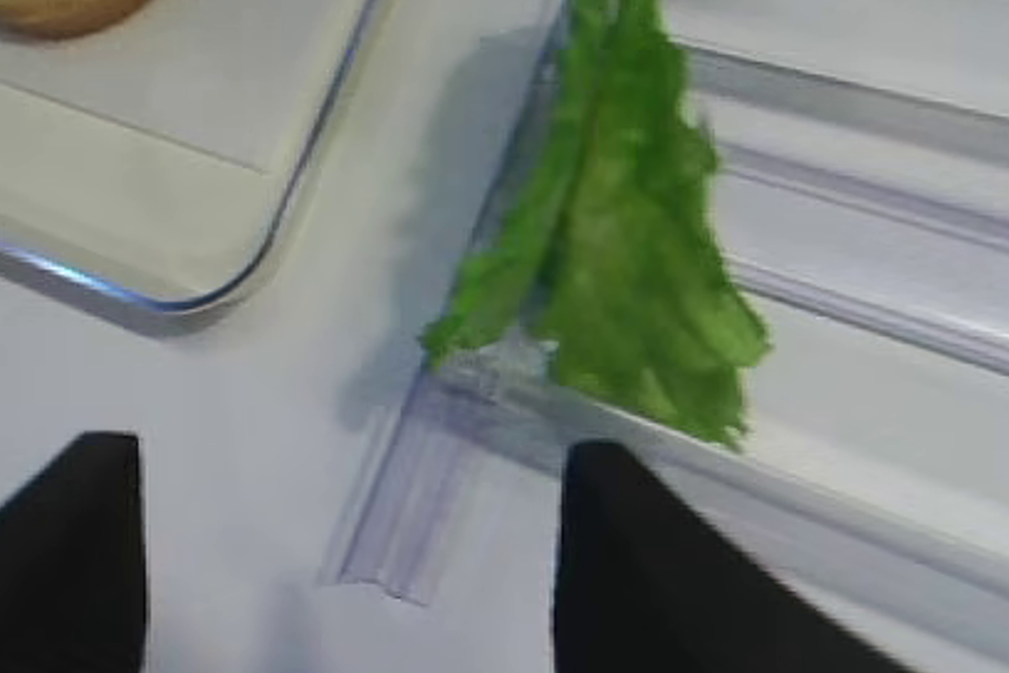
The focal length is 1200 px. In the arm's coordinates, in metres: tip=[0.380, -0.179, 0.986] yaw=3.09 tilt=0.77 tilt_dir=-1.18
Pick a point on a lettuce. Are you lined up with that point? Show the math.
Lettuce: at (621, 189)
Spot straight below the gripper: (652, 573)
Gap right in the picture ≈ 0.010 m (measured in the arm's xy plane; from this camera angle, the point appears left of the landing spot)
Gap up in the picture ≈ 0.069 m
Picture right, in the arm's axes = (cos(yaw), sin(yaw)) = (cos(3.09), sin(3.09)) = (-0.999, 0.052)
Picture up, in the arm's axes = (-sin(yaw), cos(yaw)) = (-0.052, -0.999)
Move = gap right × picture right + gap up × picture up = 0.010 × (-0.999, 0.052) + 0.069 × (-0.052, -0.999) = (-0.014, -0.068) m
Goal = tip + move = (0.380, -0.179) + (-0.014, -0.068) = (0.366, -0.247) m
Length of the move = √((-0.014)² + (-0.068)²) = 0.069 m
Lined up (within 0.02 m)? 0.069 ≥ 0.02, so no
